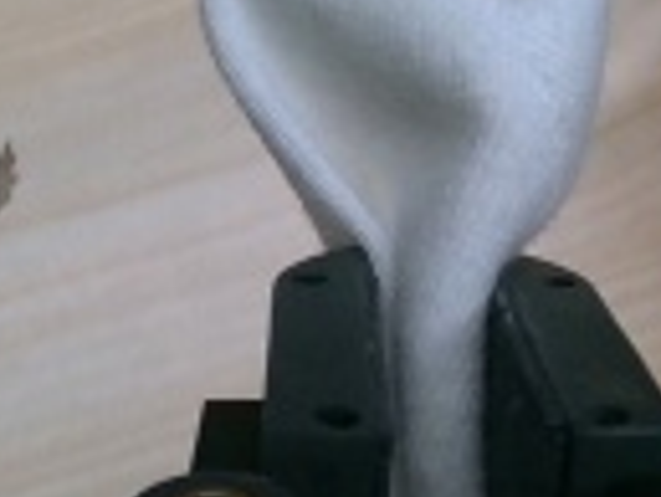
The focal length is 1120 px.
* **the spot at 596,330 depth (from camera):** 9.6 centimeters
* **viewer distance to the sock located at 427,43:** 11.3 centimeters
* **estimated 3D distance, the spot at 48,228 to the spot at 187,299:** 3.4 centimeters
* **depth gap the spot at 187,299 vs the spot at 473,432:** 12.6 centimeters
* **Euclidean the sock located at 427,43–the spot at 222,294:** 13.0 centimeters
